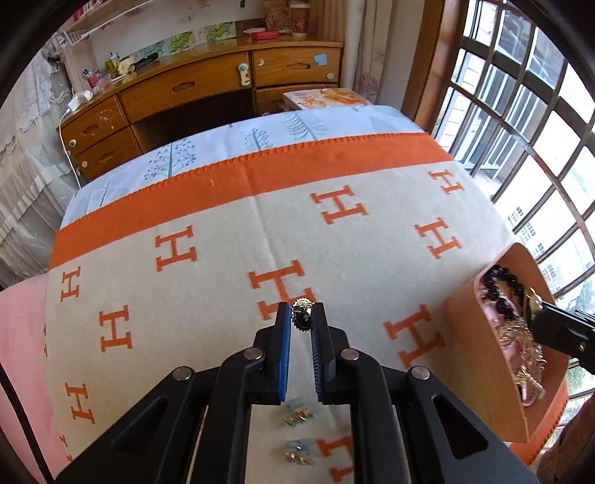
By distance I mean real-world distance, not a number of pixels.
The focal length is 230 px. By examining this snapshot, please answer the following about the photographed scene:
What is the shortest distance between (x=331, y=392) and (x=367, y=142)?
322 mm

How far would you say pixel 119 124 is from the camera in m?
0.573

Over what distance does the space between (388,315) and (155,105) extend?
93.5 centimetres

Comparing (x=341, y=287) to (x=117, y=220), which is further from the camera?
(x=117, y=220)

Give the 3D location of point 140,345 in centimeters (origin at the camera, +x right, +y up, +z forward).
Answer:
(-14.0, -8.3, 15.8)

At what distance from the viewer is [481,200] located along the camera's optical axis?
0.246m

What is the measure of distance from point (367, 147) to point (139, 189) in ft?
1.057

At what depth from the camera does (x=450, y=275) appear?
19.1 centimetres

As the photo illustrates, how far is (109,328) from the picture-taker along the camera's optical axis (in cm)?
16.2

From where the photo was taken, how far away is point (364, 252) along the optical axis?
204mm

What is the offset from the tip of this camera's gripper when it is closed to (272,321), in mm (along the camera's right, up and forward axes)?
(-18, -20, 45)

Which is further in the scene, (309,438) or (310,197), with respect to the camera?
(310,197)

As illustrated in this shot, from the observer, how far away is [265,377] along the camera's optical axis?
73 mm

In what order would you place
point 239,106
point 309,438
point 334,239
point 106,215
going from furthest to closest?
point 239,106
point 106,215
point 334,239
point 309,438

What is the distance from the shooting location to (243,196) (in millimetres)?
239

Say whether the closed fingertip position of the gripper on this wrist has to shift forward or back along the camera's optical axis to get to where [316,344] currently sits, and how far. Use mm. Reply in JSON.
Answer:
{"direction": "back", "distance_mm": 40}

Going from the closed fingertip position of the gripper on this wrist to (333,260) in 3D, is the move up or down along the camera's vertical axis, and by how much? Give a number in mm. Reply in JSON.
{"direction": "up", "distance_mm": 28}

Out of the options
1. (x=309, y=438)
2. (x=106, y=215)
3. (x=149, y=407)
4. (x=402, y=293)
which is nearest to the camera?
(x=149, y=407)

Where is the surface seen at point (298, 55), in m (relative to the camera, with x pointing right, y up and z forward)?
(0.007, 0.699, 0.588)

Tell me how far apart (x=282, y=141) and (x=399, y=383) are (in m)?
0.309

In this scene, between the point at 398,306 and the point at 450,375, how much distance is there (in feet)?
0.276

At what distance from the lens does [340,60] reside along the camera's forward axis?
629 mm

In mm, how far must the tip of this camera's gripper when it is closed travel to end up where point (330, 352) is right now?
51

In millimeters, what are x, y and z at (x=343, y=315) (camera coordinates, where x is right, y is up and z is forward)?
(38, -51, 176)

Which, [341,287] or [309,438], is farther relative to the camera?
[341,287]

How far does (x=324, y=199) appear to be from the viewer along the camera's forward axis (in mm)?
236

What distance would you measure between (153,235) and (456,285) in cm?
32.2
